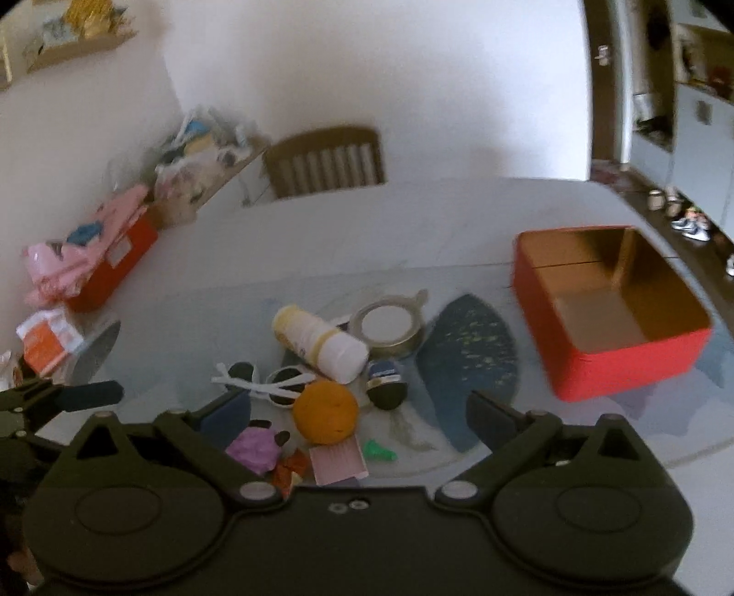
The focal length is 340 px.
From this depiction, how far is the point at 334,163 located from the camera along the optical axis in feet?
3.930

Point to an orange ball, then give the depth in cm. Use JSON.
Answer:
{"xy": [326, 413], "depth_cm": 25.3}

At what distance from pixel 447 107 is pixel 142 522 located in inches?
51.74

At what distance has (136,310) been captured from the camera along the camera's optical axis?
20.52 inches

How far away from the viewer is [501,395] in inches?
10.80

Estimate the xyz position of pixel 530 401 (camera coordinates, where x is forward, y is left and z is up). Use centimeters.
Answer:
(26.3, -14.7, -7.5)

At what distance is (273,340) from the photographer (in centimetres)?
39.0

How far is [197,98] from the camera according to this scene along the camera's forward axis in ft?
3.530

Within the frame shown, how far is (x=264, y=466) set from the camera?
0.240 m

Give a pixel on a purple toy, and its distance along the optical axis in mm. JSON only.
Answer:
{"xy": [255, 452], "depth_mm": 240}

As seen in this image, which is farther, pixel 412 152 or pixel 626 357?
pixel 412 152

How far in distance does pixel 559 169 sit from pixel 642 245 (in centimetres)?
105.2

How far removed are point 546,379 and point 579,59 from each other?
49.99 inches

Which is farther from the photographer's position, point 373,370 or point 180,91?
point 180,91

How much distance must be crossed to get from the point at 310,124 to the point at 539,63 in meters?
0.895

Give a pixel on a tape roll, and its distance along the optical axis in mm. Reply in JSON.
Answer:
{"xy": [388, 328], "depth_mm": 339}

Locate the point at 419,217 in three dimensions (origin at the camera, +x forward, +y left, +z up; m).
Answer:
(0.527, -0.093, 0.154)

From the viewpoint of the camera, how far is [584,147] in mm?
1018

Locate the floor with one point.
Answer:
(671, 235)

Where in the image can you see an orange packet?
(48,339)

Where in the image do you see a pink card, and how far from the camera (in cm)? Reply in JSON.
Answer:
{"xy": [337, 463], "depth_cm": 25.3}

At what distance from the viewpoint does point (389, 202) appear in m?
0.587

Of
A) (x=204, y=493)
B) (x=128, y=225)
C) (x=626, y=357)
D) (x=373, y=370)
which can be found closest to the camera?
(x=204, y=493)
